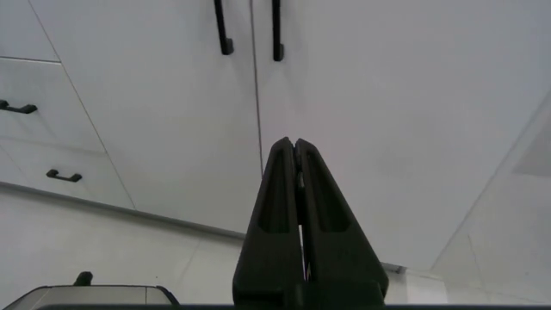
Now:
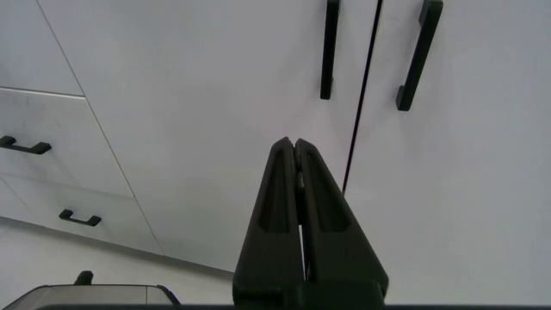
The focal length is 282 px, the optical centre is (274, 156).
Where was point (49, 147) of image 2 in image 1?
[35, 108]
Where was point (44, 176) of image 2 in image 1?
[32, 136]
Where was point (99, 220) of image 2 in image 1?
[80, 177]
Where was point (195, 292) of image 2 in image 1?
[163, 244]
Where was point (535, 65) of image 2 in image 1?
[344, 21]
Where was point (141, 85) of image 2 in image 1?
[102, 49]
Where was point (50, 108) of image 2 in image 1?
[35, 72]
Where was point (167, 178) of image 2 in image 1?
[129, 131]
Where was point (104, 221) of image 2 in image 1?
[84, 178]
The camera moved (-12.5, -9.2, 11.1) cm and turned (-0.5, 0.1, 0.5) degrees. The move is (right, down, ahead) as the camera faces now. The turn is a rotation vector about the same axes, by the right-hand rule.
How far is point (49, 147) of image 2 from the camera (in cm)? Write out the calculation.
Match in image 1: (35, 108)
Lens distortion: small
Without the rotation = (35, 108) rotated by (0.5, -0.1, -0.5) degrees = (33, 107)
Disparity in y = 107 - 147 = -40 px
Pixels from centre = 107 - 156 = -49 px
Depth = (focal length × move down - pixels from centre × move ahead) / disparity = (282 × (-9.2) - (-49) × 11.1) / (-40) = (-2594.4 - (-543.9)) / (-40) = -2050.5 / (-40) = 51.3 cm
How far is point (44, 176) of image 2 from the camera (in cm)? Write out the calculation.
Match in image 1: (32, 136)
Lens distortion: small
Without the rotation = (32, 136) rotated by (0.5, -0.1, -0.5) degrees = (31, 136)
Disparity in y = 136 - 176 = -40 px
Pixels from centre = 136 - 156 = -20 px
Depth = (focal length × move down - pixels from centre × move ahead) / disparity = (282 × (-9.2) - (-20) × 11.1) / (-40) = (-2594.4 - (-222)) / (-40) = -2372.4 / (-40) = 59.3 cm
